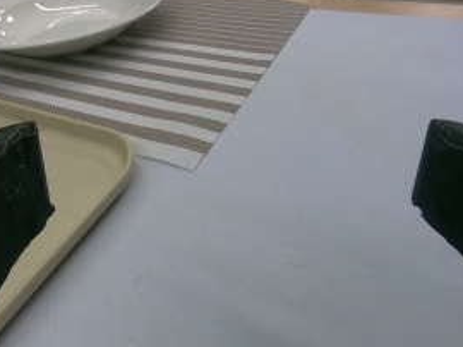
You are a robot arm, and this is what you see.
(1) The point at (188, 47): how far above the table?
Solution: Approximately 0.0 inches.
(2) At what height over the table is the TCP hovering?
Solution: Approximately 2.8 inches.
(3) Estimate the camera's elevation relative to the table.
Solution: Approximately 5.8 inches.
